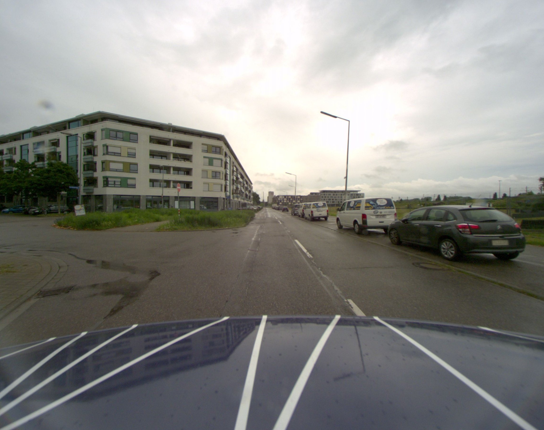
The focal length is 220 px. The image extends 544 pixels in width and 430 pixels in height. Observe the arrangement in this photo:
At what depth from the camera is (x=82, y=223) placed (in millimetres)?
13201

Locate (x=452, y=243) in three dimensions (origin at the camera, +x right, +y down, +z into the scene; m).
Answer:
(5.09, 0.81, 6.33)

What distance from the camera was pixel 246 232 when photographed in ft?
44.4

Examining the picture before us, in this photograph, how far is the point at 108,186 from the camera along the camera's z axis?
36.7 m

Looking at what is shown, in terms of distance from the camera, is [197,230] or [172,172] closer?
[197,230]

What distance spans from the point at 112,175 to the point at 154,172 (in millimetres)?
7734

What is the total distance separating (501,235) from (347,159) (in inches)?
503

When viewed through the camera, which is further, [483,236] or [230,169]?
[230,169]

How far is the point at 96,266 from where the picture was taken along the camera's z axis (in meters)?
6.20

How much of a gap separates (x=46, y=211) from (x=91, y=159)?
1140 cm

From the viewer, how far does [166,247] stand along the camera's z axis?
893 cm

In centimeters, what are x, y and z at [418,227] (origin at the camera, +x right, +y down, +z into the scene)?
(468, 38, 708)

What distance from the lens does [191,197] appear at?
4516 centimetres

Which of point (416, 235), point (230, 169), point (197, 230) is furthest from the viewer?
point (230, 169)

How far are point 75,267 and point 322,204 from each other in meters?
19.9

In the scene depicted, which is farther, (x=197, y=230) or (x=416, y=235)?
(x=197, y=230)

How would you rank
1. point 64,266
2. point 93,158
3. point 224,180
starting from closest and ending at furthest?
point 64,266 < point 93,158 < point 224,180

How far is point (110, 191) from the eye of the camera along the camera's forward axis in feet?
121

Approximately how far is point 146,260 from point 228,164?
5121 centimetres

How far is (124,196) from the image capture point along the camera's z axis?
38.2 metres

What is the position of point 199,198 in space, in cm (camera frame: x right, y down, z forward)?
(-1572, -352, 4581)

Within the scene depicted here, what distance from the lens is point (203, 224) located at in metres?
14.9

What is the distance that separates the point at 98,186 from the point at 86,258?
3965cm
